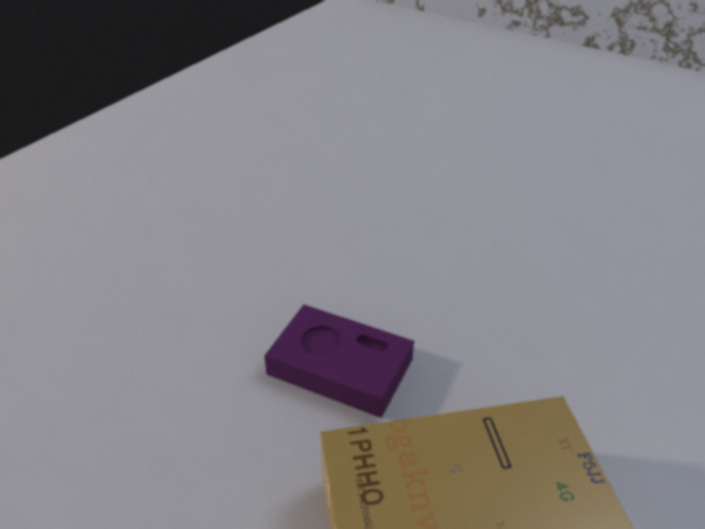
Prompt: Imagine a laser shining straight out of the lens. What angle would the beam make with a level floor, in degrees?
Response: 40

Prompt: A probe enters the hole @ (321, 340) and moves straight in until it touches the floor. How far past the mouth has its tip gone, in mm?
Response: 3

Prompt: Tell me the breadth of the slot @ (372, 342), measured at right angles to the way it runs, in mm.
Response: 9

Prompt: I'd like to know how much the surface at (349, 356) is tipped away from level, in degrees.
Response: 0

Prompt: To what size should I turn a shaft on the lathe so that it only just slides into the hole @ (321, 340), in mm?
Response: 26

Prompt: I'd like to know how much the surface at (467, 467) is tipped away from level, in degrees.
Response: 0

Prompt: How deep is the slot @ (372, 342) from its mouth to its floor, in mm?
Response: 5

